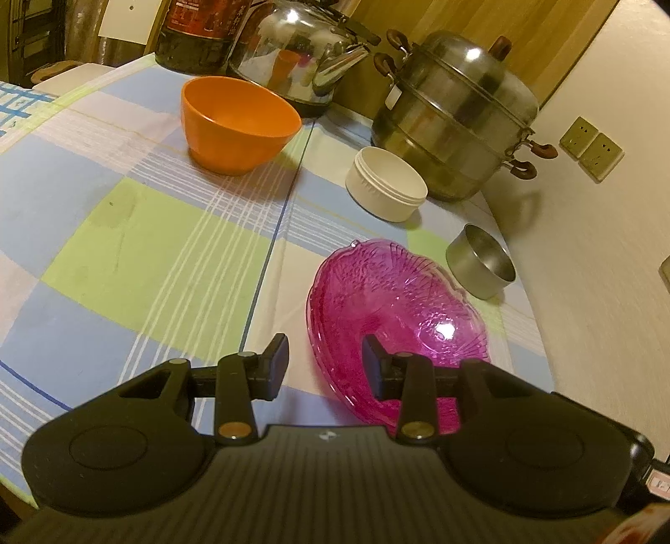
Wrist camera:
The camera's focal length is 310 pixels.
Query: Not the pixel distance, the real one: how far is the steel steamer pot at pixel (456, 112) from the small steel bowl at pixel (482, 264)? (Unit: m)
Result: roughly 0.244 meters
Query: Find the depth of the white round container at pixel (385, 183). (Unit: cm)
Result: roughly 38.3 centimeters
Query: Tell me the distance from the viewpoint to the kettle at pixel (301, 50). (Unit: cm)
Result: roughly 43.1 centimeters
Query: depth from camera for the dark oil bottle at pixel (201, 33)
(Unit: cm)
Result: roughly 40.4 centimeters
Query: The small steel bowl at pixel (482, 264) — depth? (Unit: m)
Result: roughly 0.379 meters
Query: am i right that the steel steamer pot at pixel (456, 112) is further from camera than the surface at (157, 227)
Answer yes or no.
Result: yes
